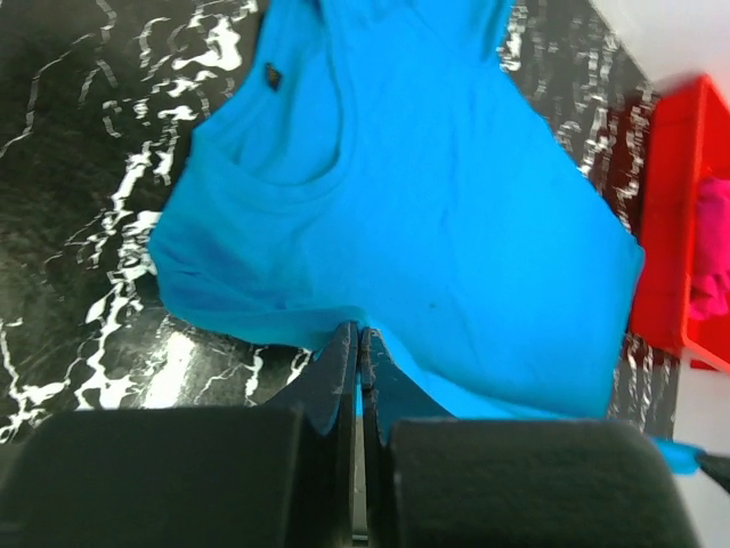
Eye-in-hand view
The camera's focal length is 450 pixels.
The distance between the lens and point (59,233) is 26.5 cm.
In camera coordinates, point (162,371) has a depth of 29.5 cm.
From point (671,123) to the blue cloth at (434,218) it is 54.0 cm.
